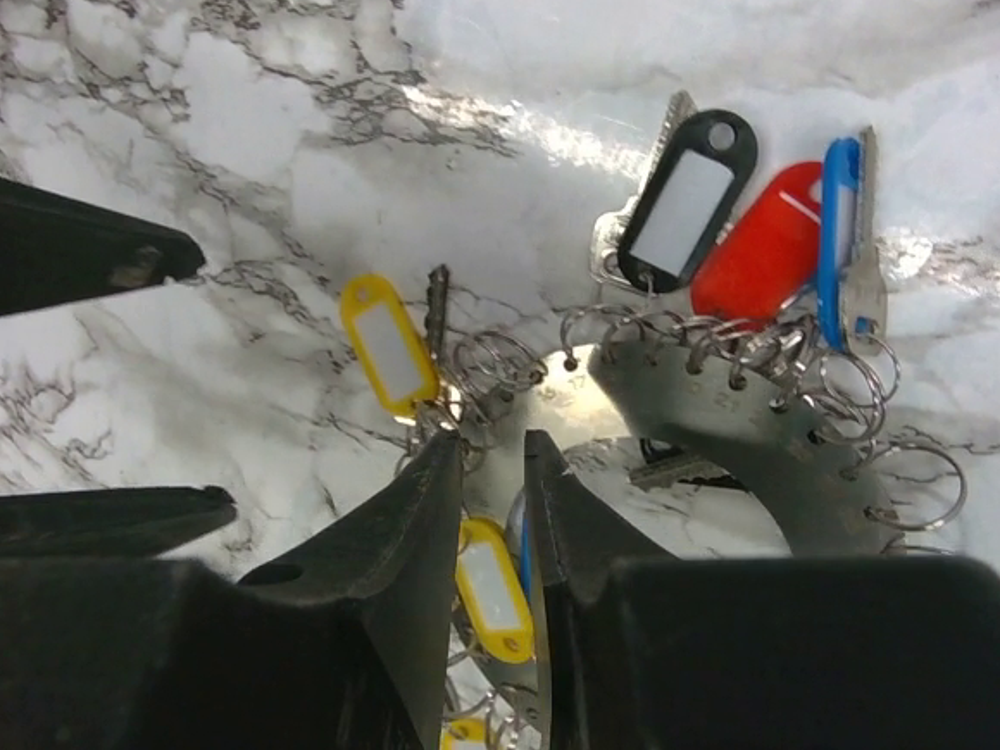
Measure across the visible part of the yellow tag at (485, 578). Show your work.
True span ≈ 5.1 cm
Endpoints: (466, 517), (513, 665)
Span in the image = sqrt((513 - 466)^2 + (665 - 517)^2) = 155 px
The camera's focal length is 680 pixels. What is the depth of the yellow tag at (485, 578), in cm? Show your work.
Depth = focal length * true span / span in the image = 680 * 5.1 / 155 = 22.4 cm
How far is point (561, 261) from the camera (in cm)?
19.4
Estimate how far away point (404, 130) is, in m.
0.20
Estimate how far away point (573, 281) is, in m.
0.19
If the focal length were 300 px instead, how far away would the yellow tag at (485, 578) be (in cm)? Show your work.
Depth = focal length * true span / span in the image = 300 * 5.1 / 155 = 9.9 cm
